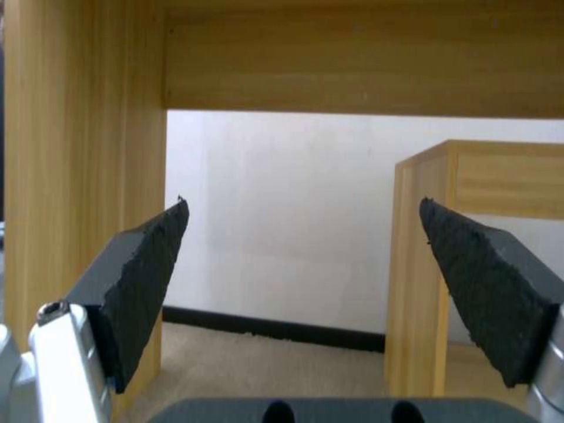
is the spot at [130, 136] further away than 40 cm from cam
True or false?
True.

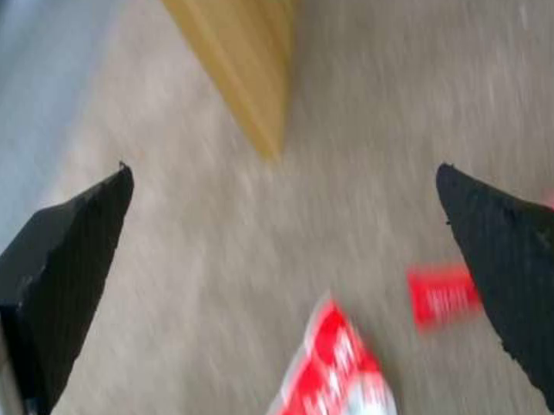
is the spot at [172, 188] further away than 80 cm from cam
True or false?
False.

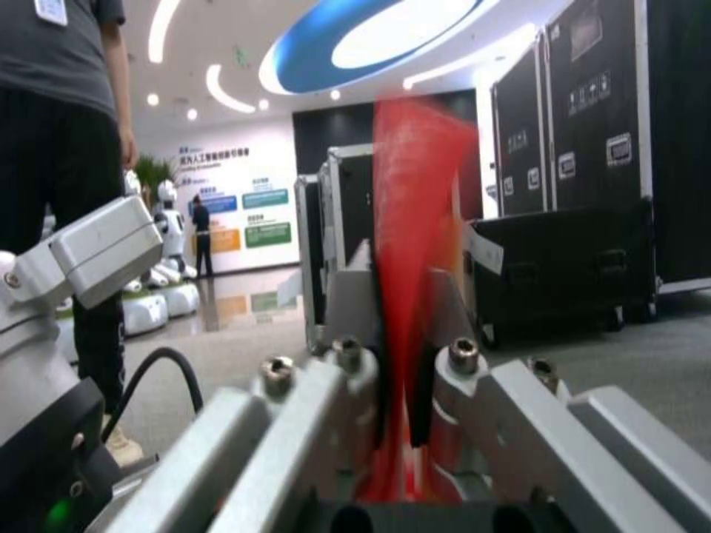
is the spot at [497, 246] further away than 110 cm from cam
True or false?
True.

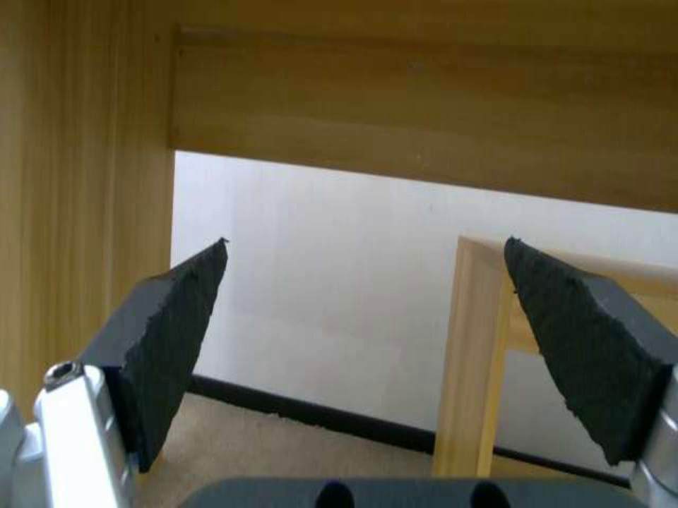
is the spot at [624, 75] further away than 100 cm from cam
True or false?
False.

